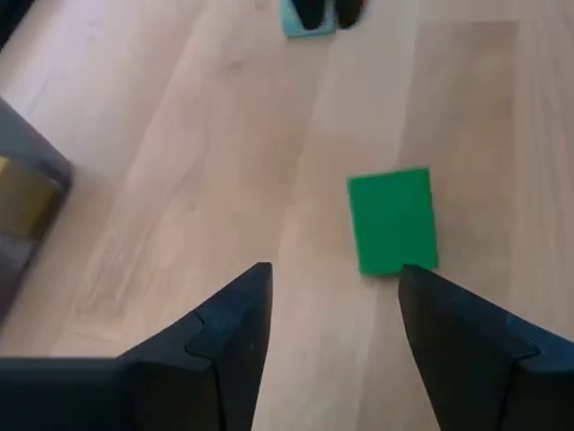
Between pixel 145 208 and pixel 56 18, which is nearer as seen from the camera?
pixel 145 208

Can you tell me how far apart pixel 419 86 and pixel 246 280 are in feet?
0.48

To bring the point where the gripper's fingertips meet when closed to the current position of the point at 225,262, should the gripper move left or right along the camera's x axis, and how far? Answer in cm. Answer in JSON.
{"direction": "left", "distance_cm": 4.2}

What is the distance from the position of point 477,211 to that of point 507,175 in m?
0.02

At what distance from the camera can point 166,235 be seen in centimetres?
19.0

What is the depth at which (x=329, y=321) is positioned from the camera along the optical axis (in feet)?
0.50

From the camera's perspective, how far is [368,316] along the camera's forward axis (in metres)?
0.15

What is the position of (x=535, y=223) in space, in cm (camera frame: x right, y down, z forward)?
(9.8, 0.3, 14.9)

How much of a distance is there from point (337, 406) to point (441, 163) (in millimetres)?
110

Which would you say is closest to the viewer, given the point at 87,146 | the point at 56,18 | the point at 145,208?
the point at 145,208

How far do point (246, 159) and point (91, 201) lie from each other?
0.09 m

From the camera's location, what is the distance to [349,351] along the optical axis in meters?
0.15

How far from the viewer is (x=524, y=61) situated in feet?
0.60

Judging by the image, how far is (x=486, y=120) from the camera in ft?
0.57

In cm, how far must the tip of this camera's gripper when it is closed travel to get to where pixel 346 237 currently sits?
6.0

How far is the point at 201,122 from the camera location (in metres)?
0.22

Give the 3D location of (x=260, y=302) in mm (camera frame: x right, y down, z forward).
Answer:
(-6, 19, 86)

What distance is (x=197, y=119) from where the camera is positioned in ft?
0.72

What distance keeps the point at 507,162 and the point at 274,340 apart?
0.407 ft

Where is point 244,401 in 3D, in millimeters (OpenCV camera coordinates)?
(-8, 37, 77)

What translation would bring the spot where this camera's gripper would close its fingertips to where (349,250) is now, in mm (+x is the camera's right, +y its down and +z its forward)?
(13, -5, 54)

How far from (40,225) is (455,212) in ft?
0.67

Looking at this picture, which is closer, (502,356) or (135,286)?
(502,356)

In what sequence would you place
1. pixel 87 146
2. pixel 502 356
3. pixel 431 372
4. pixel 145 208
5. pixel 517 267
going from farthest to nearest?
pixel 87 146 → pixel 145 208 → pixel 517 267 → pixel 431 372 → pixel 502 356

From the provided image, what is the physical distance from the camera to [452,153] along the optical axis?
0.560 feet

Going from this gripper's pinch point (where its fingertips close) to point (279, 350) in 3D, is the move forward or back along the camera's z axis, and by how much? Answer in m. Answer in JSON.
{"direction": "forward", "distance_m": 0.044}

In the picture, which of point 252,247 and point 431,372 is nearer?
point 431,372
